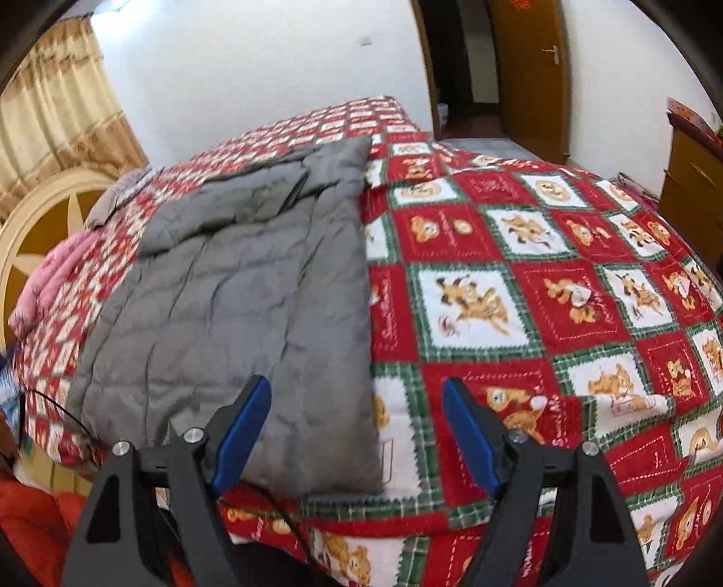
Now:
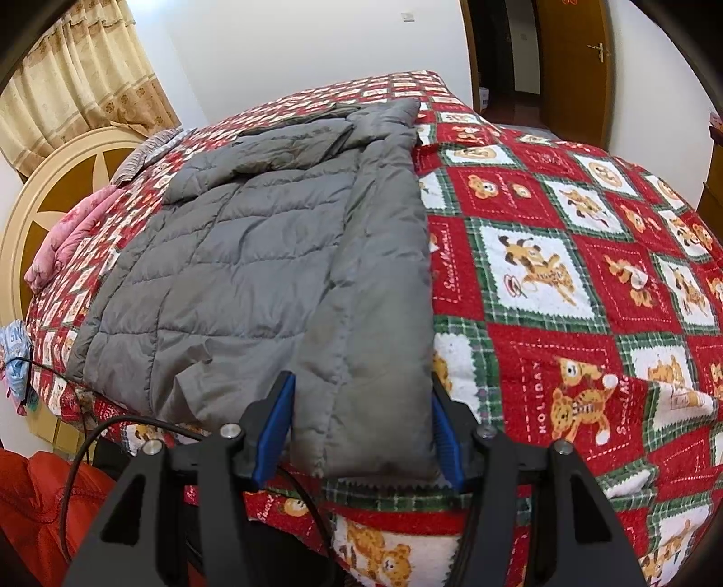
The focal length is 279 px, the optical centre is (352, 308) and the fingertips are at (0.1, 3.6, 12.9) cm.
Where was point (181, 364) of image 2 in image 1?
[173, 411]
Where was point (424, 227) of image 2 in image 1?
[364, 284]
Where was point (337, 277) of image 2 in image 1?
[294, 332]
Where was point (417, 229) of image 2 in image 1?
[357, 287]
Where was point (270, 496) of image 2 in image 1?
[260, 519]
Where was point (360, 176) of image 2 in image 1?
[312, 231]
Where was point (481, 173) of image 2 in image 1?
[424, 213]
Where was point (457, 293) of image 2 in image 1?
[394, 340]
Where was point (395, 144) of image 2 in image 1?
[342, 195]
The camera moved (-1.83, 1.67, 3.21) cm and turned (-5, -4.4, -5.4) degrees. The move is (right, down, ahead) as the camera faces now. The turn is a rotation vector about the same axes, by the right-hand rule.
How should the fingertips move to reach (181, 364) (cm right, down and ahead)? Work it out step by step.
Same point in image 1: (173, 411)
Lens distortion: too large to triangulate
Depth by eye ≈ 17.7 cm
Right of the camera ≈ -12.8 cm
Down from the camera ≈ 4.1 cm
Offset = (right, down, depth) − fingertips = (-12.8, 4.1, 17.7) − (0.1, 3.6, 12.9) = (-12.9, 0.5, 4.8) cm
Would closing now pinch that exact spot? no
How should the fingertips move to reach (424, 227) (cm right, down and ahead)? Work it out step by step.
Same point in image 1: (364, 284)
Lens distortion: too large to triangulate
Depth by eye ≈ 14.9 cm
Right of the camera ≈ 4.1 cm
Down from the camera ≈ -4.6 cm
Offset = (right, down, depth) − fingertips = (4.1, -4.6, 14.9) − (0.1, 3.6, 12.9) = (4.0, -8.2, 2.0) cm
Would closing now pinch that exact spot? no
